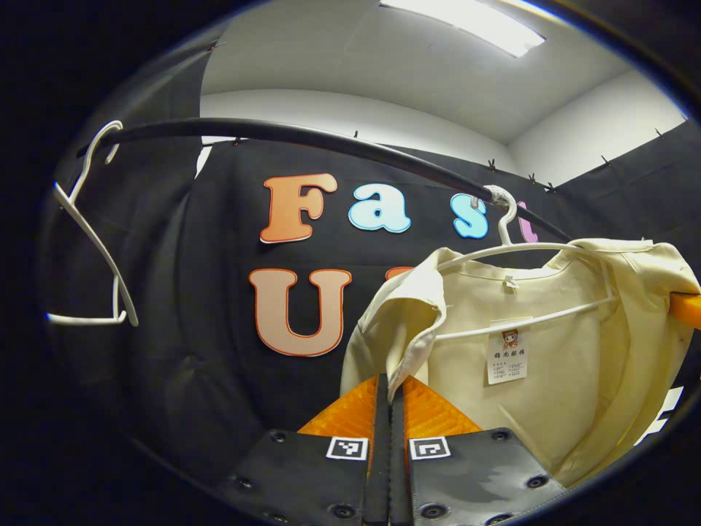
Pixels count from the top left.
closer: the clothes rail at (302, 138) or the surface at (538, 121): the clothes rail at (302, 138)
farther one between the surface at (480, 218) and the surface at (535, 123): the surface at (535, 123)
the surface at (394, 157) compared to the surface at (556, 211), nearer: the surface at (394, 157)
d(the clothes rail at (302, 138), the surface at (556, 211)): 1.460m
closer one (the surface at (395, 376), the surface at (416, 280)): the surface at (395, 376)
